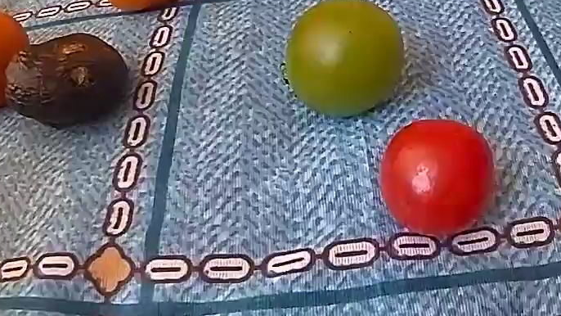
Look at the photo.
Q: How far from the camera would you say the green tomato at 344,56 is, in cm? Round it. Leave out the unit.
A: 13
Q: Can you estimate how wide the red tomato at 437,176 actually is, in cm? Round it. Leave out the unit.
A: 3
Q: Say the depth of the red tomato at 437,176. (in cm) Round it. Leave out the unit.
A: 11
